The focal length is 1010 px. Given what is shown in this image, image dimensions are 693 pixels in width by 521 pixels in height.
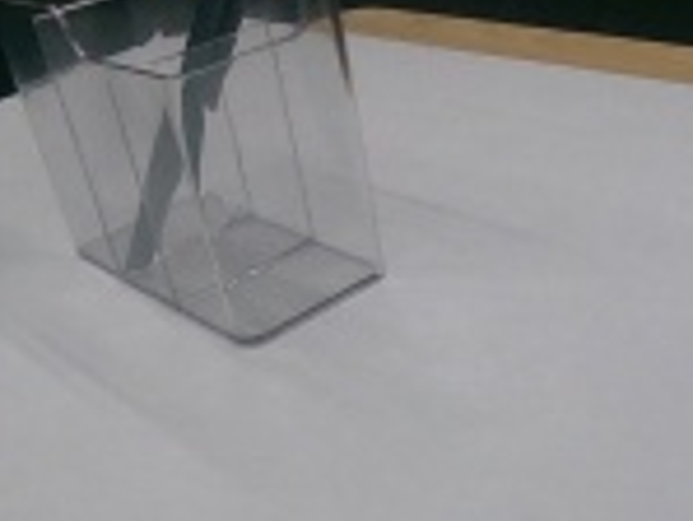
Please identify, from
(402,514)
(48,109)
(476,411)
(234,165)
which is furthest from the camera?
(48,109)

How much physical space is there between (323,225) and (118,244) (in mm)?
82

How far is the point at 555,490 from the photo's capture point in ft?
0.757

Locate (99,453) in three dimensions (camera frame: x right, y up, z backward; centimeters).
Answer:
(-6.7, -5.3, -27.6)

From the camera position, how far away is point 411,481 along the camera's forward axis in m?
0.242

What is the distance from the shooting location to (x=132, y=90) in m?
0.293

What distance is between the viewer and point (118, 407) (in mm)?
295

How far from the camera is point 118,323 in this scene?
34.3cm

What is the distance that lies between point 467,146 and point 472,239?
0.088m

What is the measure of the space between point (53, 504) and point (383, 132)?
0.255 meters

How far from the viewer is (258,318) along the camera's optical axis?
31.4 centimetres

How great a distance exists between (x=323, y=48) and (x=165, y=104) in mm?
49

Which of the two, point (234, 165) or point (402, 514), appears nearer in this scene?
point (402, 514)

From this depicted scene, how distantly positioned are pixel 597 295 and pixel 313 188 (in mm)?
92

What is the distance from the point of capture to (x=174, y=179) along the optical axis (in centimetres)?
29.6

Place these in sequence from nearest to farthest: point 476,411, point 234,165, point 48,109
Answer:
point 476,411
point 234,165
point 48,109

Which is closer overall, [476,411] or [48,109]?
[476,411]

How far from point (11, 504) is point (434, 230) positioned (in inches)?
6.83

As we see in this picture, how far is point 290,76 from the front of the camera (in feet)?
0.962

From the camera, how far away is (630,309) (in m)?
0.295

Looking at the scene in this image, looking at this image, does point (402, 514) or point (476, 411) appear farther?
point (476, 411)

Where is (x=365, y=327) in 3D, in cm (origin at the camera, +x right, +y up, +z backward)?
(0.6, -2.1, -31.3)

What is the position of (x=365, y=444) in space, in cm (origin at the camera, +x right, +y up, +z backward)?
(0.5, -4.8, -25.9)
